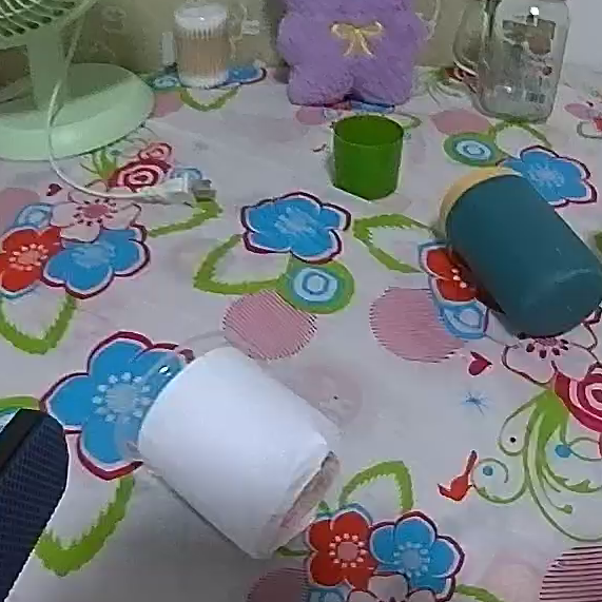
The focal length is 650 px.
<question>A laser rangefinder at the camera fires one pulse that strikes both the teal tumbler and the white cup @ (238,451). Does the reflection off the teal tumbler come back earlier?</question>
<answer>no</answer>
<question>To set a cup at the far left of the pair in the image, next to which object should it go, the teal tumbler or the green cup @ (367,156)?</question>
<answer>the green cup</answer>
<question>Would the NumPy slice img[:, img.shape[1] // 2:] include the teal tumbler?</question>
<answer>yes</answer>
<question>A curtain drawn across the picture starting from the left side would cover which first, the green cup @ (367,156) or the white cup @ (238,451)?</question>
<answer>the white cup</answer>
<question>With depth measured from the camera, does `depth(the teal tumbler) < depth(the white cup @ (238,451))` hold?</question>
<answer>no</answer>
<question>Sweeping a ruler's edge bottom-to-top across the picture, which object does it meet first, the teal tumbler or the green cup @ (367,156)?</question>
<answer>the teal tumbler</answer>
